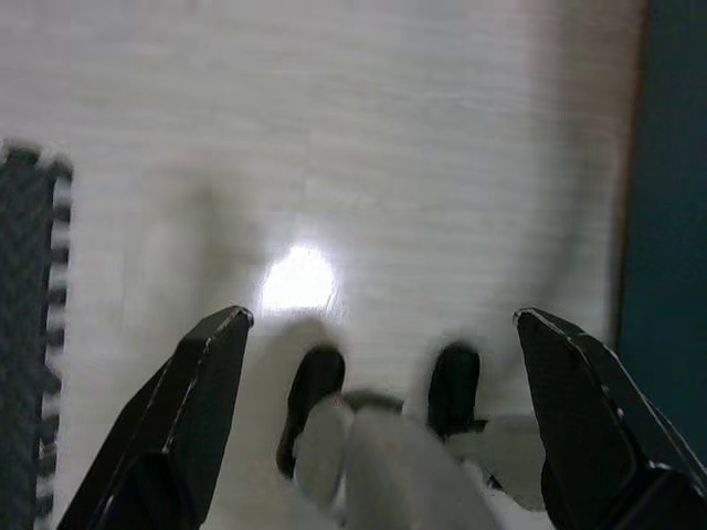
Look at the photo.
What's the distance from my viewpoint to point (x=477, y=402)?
0.690 m
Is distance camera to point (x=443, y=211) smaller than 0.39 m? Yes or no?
No
